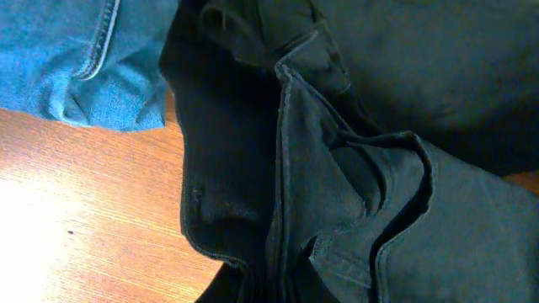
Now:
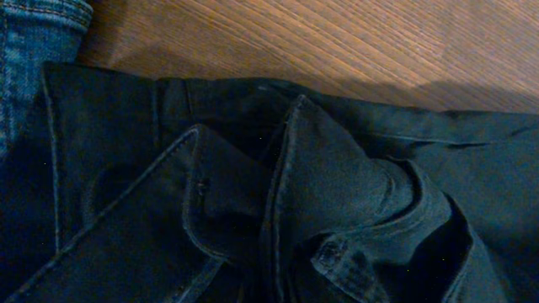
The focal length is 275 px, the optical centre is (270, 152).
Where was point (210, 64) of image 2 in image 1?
out of view
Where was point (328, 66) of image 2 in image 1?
out of view
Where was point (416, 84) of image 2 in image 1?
out of view
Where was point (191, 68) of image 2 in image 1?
out of view
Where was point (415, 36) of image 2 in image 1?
out of view
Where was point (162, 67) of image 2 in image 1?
out of view
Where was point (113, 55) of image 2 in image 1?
out of view
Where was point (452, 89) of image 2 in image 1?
out of view
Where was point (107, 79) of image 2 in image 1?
out of view
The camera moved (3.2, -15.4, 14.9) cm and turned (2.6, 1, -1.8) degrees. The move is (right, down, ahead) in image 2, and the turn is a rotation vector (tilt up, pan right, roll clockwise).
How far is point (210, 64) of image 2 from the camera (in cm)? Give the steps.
Match in image 1: out of view, so can't triangulate
Depth by eye: about 15.1 cm
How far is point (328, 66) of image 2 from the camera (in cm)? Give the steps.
Match in image 1: out of view, so can't triangulate
Depth by eye: about 16.4 cm
